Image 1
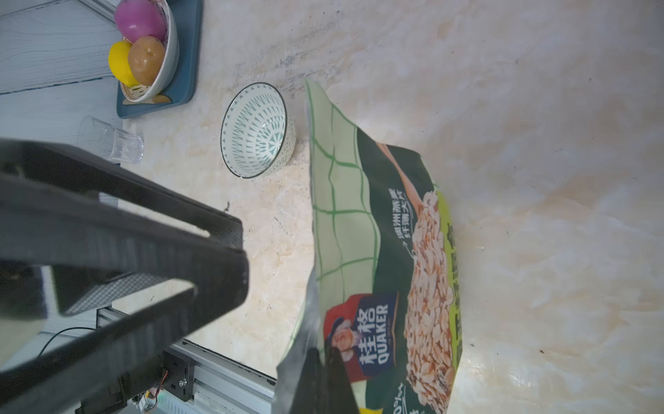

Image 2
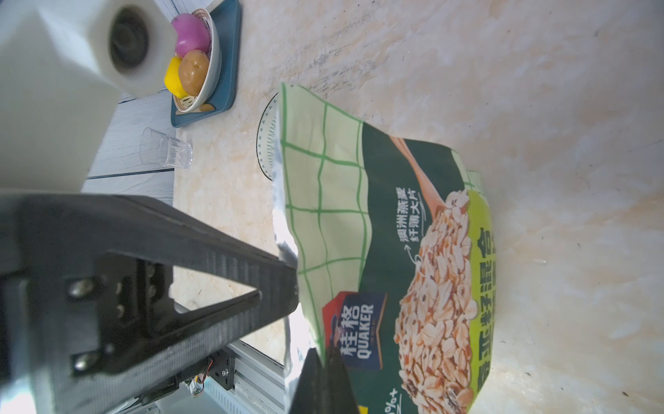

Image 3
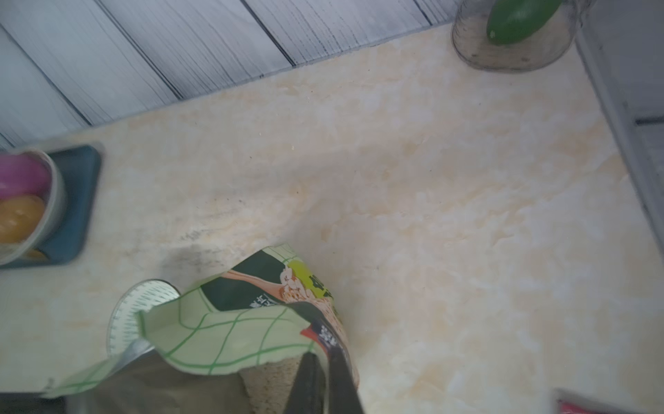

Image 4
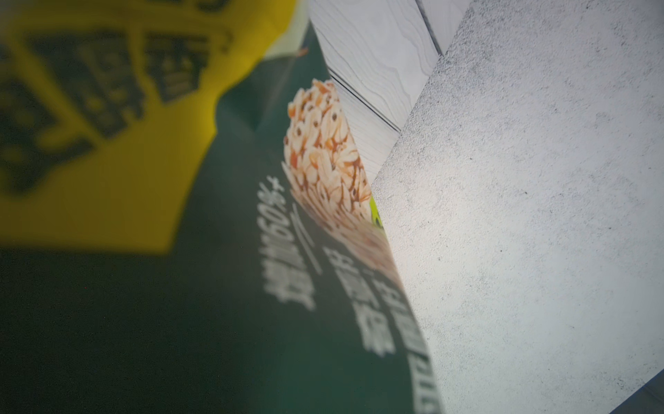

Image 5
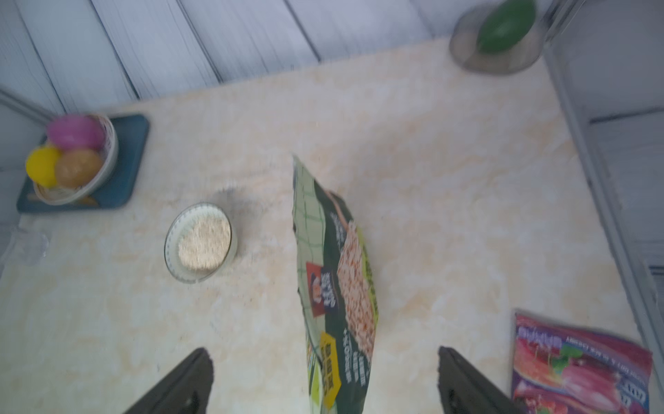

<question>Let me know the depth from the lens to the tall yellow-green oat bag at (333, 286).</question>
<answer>I'd estimate 16.0cm.</answer>
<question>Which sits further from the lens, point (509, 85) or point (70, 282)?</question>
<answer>It would be point (70, 282).</answer>
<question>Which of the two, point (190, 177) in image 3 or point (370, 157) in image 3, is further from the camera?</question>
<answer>Point (190, 177) in image 3 is the more distant one.</answer>
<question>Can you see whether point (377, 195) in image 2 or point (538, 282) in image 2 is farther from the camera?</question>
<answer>Point (538, 282) in image 2.</answer>
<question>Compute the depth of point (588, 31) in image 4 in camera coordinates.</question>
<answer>That's 33.3cm.</answer>
